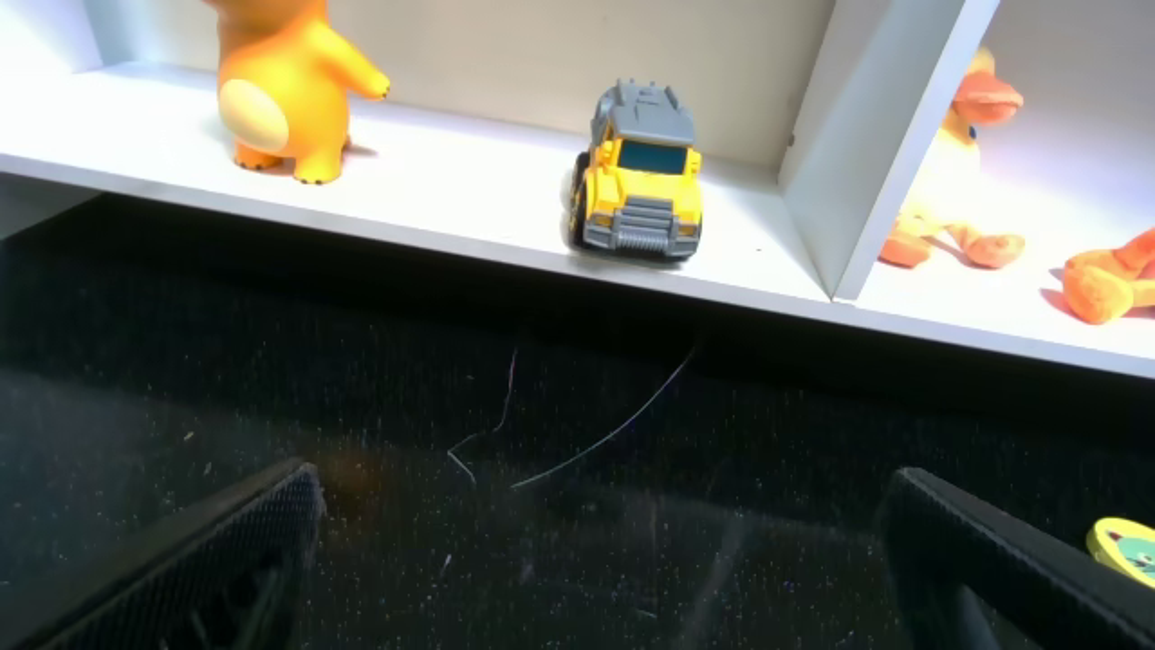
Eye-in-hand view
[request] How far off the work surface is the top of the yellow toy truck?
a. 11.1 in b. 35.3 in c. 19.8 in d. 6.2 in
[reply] d
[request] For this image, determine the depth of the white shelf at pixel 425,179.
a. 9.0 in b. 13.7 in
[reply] b
